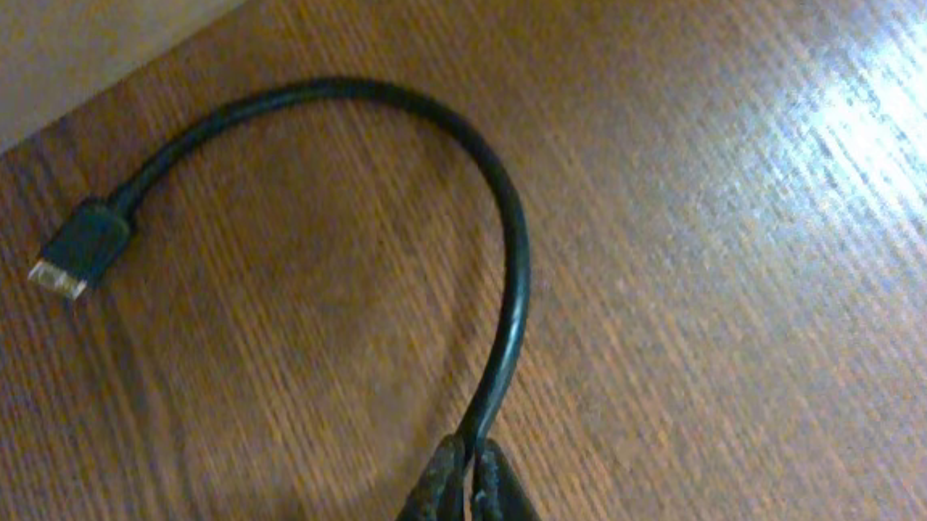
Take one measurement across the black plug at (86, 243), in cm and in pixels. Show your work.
Real size ≈ 2.9 cm
Endpoints: (50, 290), (113, 209)
Size in pixels = √((113 - 50)² + (290 - 209)²) = 103 px
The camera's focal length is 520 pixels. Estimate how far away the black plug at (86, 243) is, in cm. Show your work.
Distance from the camera = focal length · real size / size in pixels = 520 · 2.9 / 103 = 14.6 cm
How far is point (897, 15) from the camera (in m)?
0.13
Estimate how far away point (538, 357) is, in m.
0.13
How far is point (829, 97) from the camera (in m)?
0.13
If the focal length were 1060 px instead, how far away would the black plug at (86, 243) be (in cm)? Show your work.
Distance from the camera = focal length · real size / size in pixels = 1060 · 2.9 / 103 = 29.8 cm
